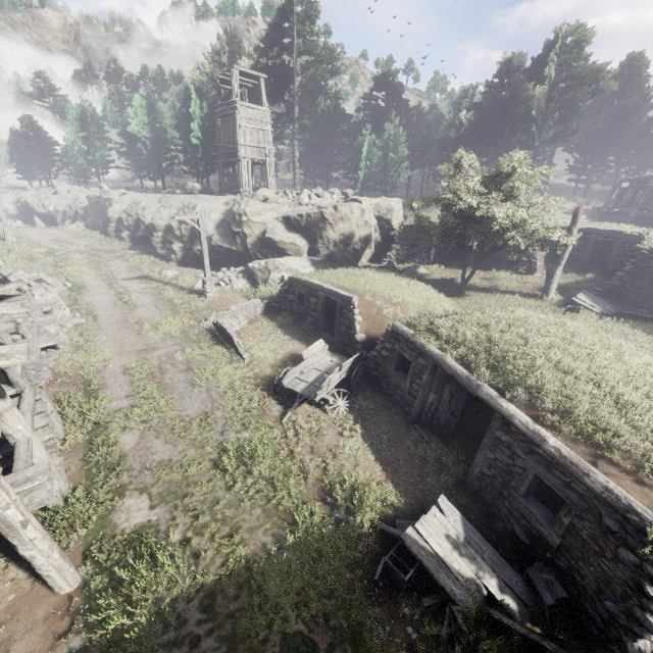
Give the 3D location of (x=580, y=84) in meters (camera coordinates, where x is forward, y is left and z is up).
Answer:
(25.45, -19.77, 18.89)

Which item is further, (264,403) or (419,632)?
(264,403)

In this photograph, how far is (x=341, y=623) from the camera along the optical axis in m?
6.29

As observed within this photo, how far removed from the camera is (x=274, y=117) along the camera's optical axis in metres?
31.5

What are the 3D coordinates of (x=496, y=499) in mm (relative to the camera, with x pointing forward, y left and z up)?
(8414, -4378, -4457)

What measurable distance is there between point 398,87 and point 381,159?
7.75 metres

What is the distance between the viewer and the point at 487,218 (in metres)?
15.6

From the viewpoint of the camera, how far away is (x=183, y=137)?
153 ft

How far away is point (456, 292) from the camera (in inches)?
757

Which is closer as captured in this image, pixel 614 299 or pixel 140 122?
pixel 614 299

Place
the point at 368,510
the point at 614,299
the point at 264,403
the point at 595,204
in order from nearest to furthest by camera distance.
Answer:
the point at 368,510 < the point at 264,403 < the point at 614,299 < the point at 595,204

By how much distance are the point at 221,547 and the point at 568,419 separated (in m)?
8.25

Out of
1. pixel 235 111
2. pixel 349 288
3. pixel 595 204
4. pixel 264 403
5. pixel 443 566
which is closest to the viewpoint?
pixel 443 566

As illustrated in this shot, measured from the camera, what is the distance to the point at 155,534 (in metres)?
7.45

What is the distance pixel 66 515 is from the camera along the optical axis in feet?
25.0

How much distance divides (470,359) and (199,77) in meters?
37.6

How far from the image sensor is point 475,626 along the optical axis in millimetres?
6148

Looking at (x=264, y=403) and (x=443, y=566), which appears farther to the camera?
(x=264, y=403)

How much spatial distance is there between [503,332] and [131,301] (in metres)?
18.2

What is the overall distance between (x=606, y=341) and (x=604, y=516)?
6537 millimetres

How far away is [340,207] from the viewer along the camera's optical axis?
20344mm

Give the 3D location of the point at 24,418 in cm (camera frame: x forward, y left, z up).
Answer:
(725, 669, -205)

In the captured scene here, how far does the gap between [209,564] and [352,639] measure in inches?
127
